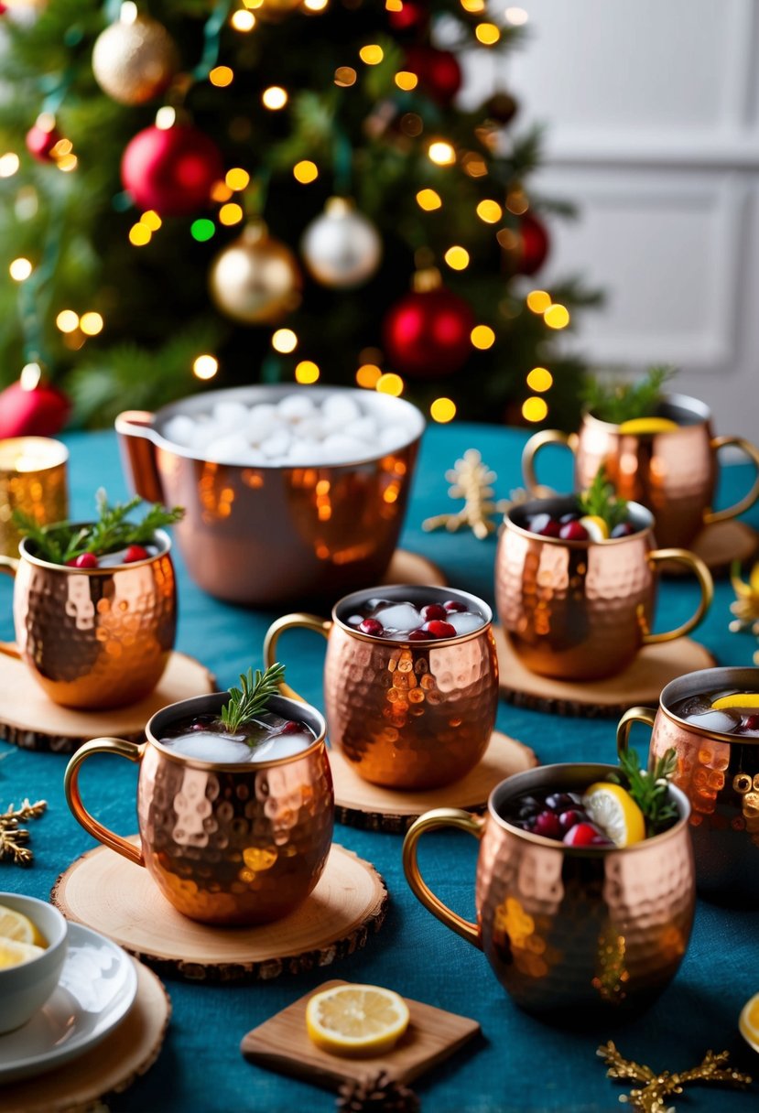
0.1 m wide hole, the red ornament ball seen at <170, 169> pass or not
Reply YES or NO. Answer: YES.
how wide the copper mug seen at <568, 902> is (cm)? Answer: 13.0 cm.
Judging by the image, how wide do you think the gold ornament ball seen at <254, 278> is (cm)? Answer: 8.1 cm.
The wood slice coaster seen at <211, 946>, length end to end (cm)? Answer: 15.2 cm.
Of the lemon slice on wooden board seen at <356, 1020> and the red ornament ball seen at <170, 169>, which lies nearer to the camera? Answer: The lemon slice on wooden board.
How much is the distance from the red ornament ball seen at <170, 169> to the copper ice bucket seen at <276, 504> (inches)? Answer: 22.6 in.
